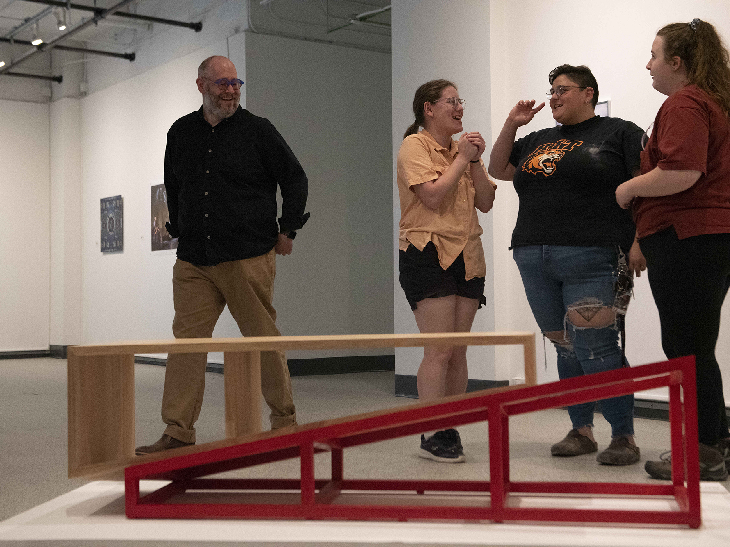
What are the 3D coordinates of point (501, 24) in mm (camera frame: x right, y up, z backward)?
(814, 1482, -4767)

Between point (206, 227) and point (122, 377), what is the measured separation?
1.17m

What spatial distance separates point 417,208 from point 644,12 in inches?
78.0

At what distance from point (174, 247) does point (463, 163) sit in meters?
5.67

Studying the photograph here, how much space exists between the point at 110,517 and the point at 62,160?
27.7 feet

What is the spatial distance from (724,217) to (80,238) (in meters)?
8.59

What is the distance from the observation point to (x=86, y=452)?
6.41 ft

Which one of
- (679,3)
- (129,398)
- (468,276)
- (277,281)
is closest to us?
(129,398)

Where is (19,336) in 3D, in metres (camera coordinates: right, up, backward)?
(-4.14, -0.75, -9.66)

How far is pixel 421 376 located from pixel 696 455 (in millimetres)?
1332

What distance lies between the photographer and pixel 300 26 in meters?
7.14

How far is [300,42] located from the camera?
7129 mm

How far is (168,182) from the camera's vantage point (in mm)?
3403

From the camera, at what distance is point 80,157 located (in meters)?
9.66

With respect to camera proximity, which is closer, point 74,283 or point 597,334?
point 597,334

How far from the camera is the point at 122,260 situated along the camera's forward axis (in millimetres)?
8792

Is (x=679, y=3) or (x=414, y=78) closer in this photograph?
(x=679, y=3)

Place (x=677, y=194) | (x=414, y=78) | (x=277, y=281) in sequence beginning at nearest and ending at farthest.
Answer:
(x=677, y=194), (x=414, y=78), (x=277, y=281)

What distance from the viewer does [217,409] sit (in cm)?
468

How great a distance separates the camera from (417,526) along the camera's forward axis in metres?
1.79

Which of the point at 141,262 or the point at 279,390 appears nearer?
the point at 279,390

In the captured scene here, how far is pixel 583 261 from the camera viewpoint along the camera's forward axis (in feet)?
9.07

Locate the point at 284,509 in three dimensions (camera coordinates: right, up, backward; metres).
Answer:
(-0.19, -0.55, -1.87)
